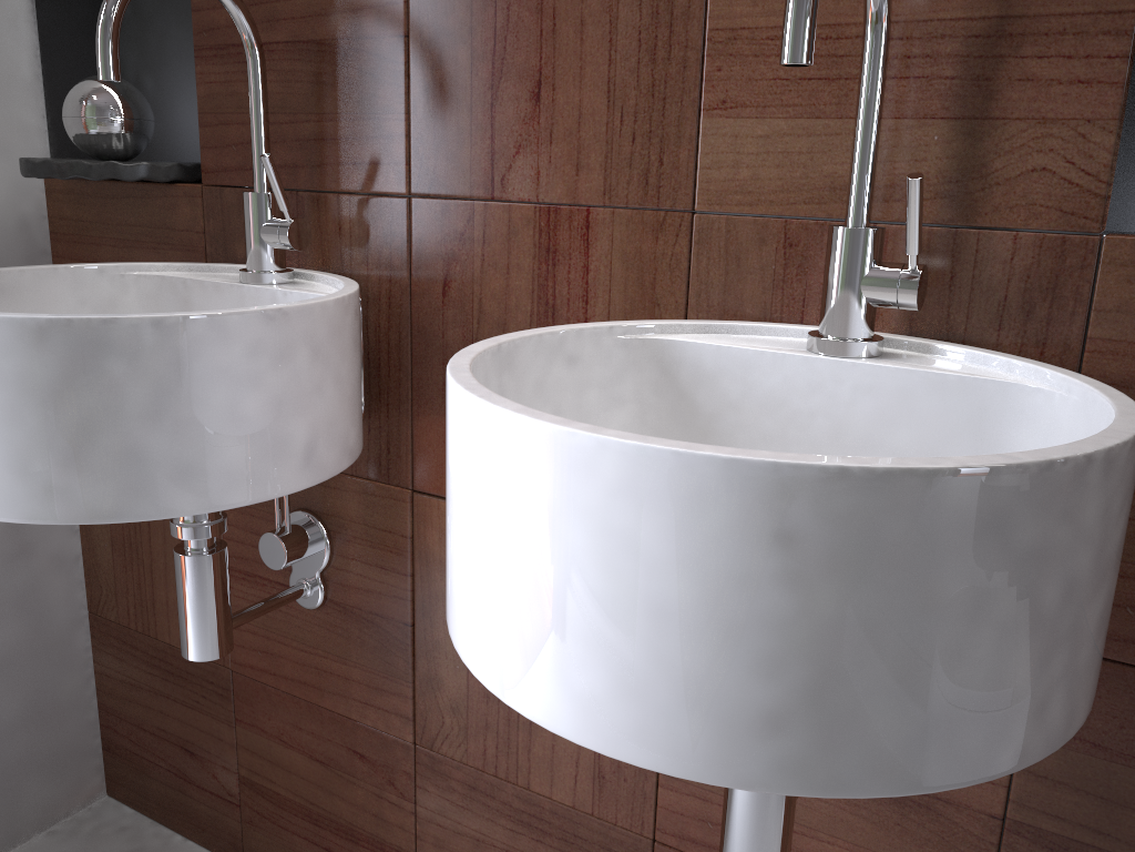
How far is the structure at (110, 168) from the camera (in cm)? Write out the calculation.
Endpoints: (19, 166), (201, 173)
Actual size ≈ 22.9 cm
Size in pixels = √((201 - 19)² + (173 - 166)²) = 182 px
Focal length ≈ 980 px
Depth = focal length · actual size / size in pixels = 980 · 22.9 / 182 = 123.3 cm
